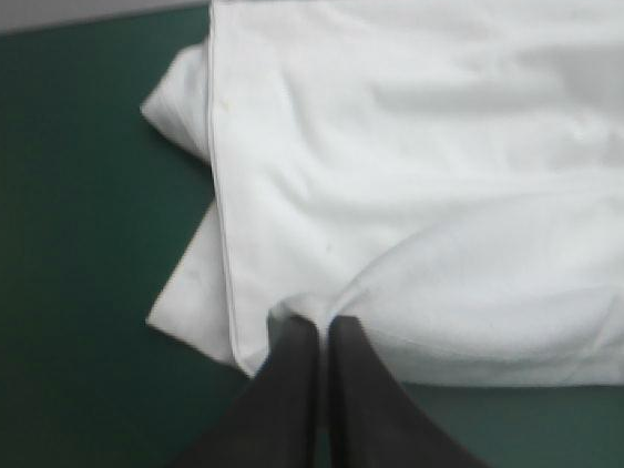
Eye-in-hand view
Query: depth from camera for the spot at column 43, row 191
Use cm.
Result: ~28.6 centimeters.
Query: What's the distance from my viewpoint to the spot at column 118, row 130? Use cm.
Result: ~29.9 centimeters.
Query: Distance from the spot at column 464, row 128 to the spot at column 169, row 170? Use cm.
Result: ~15.9 centimeters.
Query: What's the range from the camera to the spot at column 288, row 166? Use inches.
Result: ~10.8 inches.
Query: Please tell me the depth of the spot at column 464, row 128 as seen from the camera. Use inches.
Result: ~11.3 inches.
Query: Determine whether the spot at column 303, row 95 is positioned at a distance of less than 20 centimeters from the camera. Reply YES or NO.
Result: NO.
